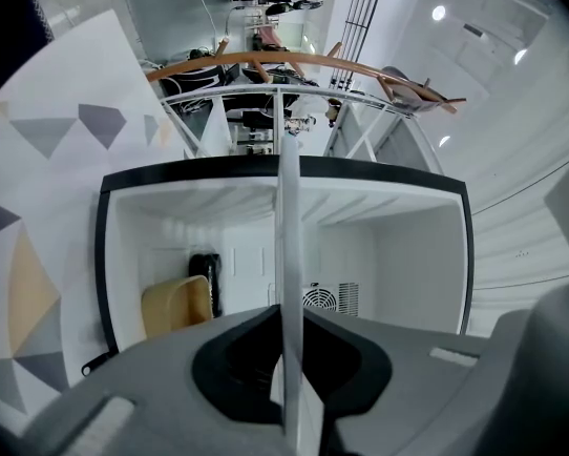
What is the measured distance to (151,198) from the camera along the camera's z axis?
126 millimetres

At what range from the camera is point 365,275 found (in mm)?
329

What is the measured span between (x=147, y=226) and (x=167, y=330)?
126mm

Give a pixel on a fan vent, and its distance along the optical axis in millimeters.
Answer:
(320, 299), 310 millimeters

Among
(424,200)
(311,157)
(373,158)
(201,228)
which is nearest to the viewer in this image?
(311,157)

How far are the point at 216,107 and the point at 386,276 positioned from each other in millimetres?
1112

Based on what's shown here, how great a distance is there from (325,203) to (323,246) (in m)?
0.176

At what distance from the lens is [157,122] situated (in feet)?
0.724

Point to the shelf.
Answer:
(288, 232)

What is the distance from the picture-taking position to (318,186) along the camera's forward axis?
12.8 centimetres

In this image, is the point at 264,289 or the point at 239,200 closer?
the point at 239,200

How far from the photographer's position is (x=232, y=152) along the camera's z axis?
113.4 centimetres

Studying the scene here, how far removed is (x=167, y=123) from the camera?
0.249 m

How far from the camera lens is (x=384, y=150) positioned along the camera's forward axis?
111.3cm

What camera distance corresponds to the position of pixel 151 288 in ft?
0.500

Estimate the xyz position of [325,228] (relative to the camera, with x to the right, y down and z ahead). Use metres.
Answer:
(0.089, 0.001, 0.333)

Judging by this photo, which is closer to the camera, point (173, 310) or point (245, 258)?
point (173, 310)

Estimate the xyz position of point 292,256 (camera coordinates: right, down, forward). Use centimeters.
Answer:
(0.4, 1.5, 8.1)
